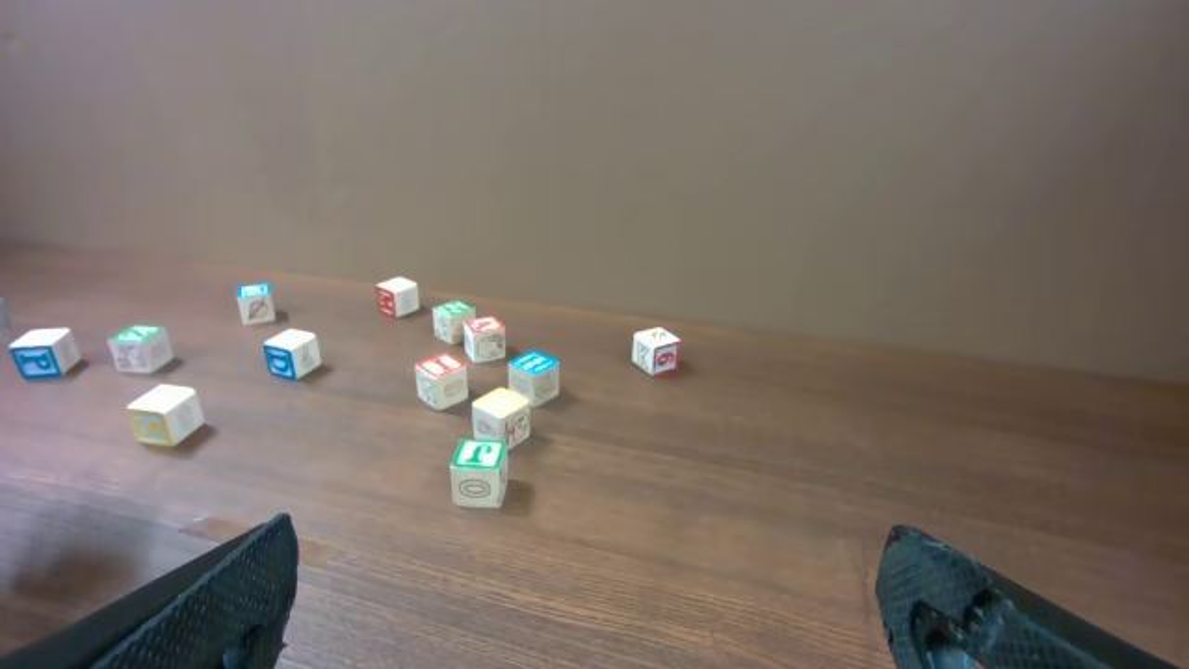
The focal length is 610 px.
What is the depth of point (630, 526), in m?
0.356
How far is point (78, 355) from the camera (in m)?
0.514
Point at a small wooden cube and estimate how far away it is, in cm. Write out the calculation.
Position in the image: (162, 411)
Edge pixels: (156, 388), (175, 444)
Span in the image = sqrt((175 - 156)**2 + (444 - 388)**2) = 59 px
Actual span ~ 4.2 cm
Distance = focal length * actual span / span in the image = 610 * 4.2 / 59 = 43.4 cm
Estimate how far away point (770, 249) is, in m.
0.581
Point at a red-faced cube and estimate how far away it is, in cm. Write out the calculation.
Position in the image: (654, 342)
Edge pixels: (655, 327), (655, 374)
Span in the image = 374 - 327 = 47 px
Actual span ~ 4.0 cm
Distance = focal length * actual span / span in the image = 610 * 4.0 / 47 = 51.9 cm
